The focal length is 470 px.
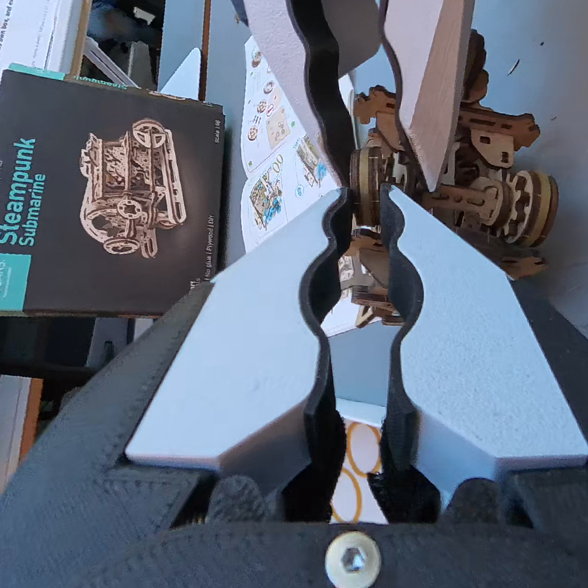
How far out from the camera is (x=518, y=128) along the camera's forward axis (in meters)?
0.155

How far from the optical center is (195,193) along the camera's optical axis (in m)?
0.421

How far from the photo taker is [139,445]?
0.073 meters

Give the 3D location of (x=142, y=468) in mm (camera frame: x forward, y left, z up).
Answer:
(71, 19, -22)

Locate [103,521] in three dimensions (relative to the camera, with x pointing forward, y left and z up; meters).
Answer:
(0.066, 0.022, -0.027)

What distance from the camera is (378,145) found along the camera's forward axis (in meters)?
0.154

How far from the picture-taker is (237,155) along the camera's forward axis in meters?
0.434

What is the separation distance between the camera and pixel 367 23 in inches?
6.63

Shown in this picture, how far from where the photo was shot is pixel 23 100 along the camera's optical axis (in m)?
0.391

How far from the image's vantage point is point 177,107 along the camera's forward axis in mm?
426

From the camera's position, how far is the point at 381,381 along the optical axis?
0.827 feet

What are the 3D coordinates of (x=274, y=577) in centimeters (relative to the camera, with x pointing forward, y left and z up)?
(5.4, 0.1, -2.9)
